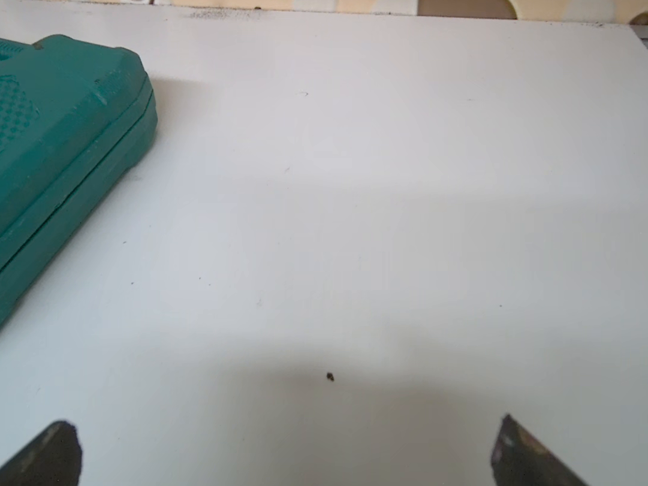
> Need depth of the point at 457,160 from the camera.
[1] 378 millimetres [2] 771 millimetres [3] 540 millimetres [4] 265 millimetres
4
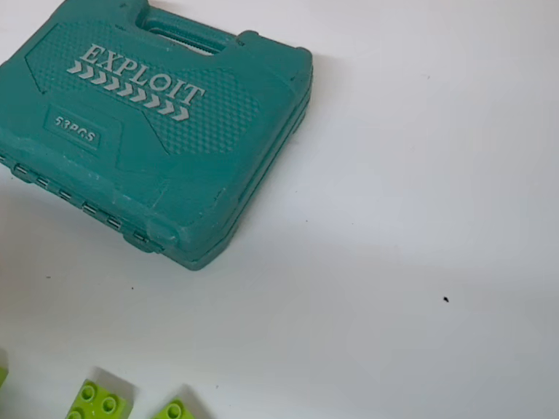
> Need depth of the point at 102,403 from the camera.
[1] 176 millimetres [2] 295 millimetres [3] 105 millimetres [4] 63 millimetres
2
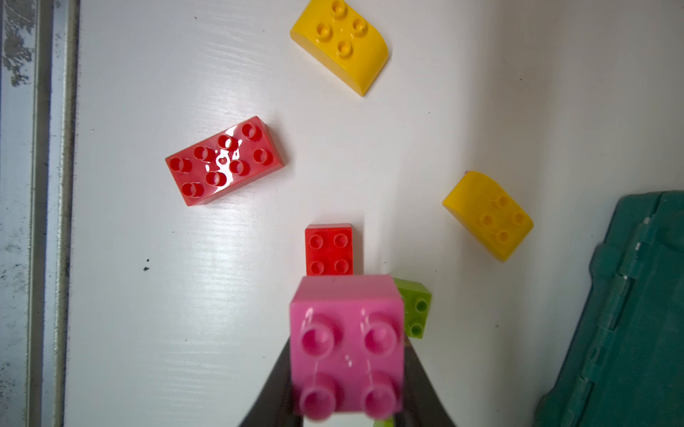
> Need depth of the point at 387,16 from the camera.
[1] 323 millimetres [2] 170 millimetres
2
